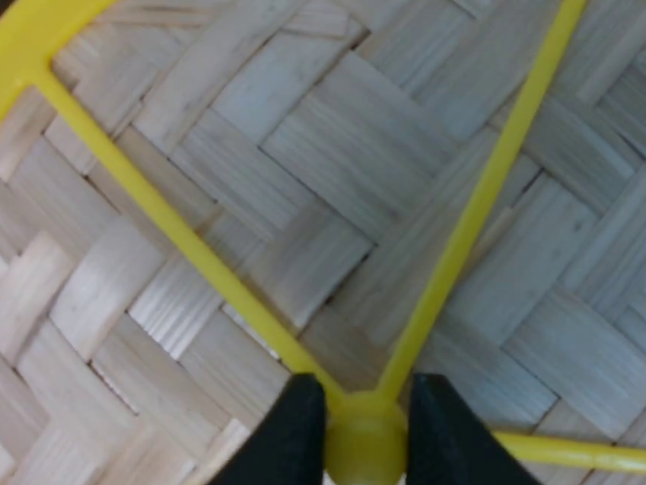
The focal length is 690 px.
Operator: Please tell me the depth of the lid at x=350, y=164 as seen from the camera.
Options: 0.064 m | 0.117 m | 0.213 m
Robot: 0.117 m
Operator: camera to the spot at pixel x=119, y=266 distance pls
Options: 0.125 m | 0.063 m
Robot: 0.125 m
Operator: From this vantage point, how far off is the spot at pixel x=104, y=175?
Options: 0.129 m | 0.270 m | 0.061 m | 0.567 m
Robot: 0.129 m
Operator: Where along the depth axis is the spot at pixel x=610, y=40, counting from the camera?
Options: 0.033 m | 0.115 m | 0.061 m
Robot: 0.115 m
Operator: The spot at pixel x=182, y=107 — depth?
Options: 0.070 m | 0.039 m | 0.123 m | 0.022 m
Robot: 0.123 m
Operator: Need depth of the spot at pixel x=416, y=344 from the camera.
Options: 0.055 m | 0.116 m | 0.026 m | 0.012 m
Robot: 0.116 m
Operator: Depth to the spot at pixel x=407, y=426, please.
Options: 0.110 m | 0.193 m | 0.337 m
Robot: 0.110 m
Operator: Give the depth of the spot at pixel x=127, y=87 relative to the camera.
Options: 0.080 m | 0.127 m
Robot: 0.127 m
